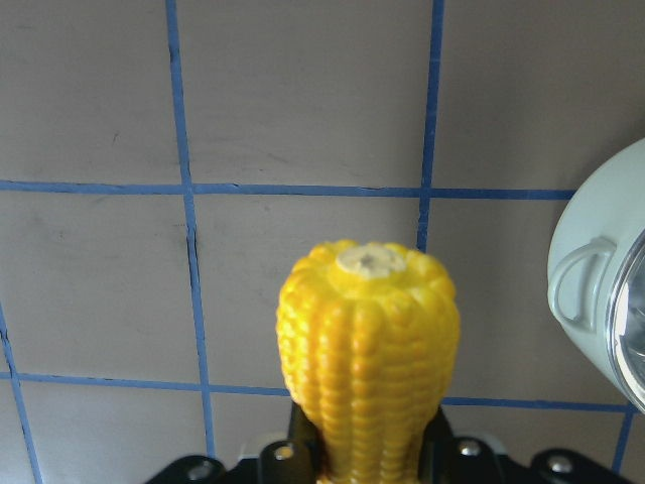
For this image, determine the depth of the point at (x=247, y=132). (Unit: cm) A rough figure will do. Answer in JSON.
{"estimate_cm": 46}
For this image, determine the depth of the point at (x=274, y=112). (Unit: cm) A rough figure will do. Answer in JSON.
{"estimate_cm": 45}
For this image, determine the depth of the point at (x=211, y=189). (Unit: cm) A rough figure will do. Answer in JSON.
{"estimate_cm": 48}
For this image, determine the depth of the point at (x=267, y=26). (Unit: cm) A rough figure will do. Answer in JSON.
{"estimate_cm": 42}
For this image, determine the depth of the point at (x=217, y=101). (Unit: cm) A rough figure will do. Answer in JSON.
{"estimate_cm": 45}
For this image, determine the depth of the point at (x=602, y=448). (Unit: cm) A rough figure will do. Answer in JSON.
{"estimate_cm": 53}
